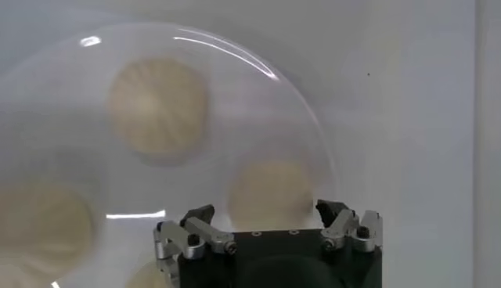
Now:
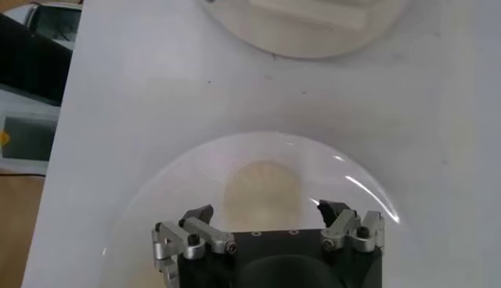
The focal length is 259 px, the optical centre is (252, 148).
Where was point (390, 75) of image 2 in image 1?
out of view
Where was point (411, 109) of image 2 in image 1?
[345, 15]
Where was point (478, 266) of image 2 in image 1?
[400, 177]
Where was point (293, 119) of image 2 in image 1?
[209, 15]
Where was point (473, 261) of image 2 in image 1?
[396, 173]
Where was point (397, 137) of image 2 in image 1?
[328, 44]
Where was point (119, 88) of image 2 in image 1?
out of view
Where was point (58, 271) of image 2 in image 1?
out of view
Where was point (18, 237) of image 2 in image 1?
out of view
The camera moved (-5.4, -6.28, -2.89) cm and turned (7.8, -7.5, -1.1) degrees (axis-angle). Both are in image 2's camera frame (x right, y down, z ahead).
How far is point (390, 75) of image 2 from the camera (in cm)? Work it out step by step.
In image 1: out of view, so can't triangulate
Depth ≈ 33.6 cm
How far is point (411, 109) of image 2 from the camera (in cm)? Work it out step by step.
In image 1: (345, 15)
Lens distortion: small
Corrected for the turn = (345, 15) rotated by (-7.8, 7.5, 1.1) degrees = (381, 53)
Disparity in y = 53 − 109 = -56 px
Pixels from centre = 53 − 148 = -95 px
Depth = (focal length × move down − pixels from centre × move ahead) / disparity = (259 × (-6.28) − (-95) × (-2.89)) / (-56) = (-1626.52 − 274.55) / (-56) = -1901.07 / (-56) = 33.9 cm
